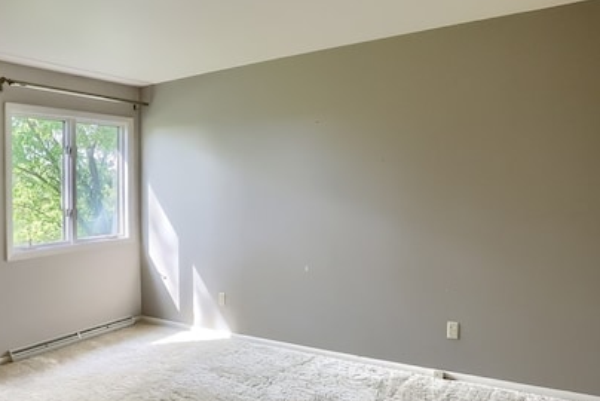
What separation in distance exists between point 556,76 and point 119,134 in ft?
12.5

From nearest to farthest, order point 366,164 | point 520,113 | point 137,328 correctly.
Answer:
point 520,113 → point 366,164 → point 137,328

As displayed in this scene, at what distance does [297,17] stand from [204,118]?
169cm

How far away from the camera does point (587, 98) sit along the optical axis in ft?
9.08

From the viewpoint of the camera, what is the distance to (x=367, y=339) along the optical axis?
3528 millimetres

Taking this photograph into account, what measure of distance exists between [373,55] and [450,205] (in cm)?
123

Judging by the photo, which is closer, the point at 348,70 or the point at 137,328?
the point at 348,70

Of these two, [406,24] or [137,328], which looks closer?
[406,24]

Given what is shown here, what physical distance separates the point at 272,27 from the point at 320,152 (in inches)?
40.8

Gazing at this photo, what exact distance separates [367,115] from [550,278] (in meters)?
1.62

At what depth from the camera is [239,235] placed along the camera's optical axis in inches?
162

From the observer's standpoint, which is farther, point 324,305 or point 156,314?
point 156,314

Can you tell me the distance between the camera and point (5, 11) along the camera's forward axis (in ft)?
8.62

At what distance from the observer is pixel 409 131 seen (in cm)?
332

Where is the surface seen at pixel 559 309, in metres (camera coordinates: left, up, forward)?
(-1.58, -0.67, 2.89)

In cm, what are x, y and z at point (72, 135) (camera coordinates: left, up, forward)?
(206, 58, 416)

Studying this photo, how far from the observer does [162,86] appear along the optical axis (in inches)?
180

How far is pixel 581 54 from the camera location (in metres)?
2.77

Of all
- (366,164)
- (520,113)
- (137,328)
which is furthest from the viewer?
(137,328)

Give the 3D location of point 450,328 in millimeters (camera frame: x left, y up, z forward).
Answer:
(-1024, -872, 3207)

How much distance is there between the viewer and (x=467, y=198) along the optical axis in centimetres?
313

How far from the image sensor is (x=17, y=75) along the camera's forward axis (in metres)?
3.69

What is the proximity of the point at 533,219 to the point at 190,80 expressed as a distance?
3137mm
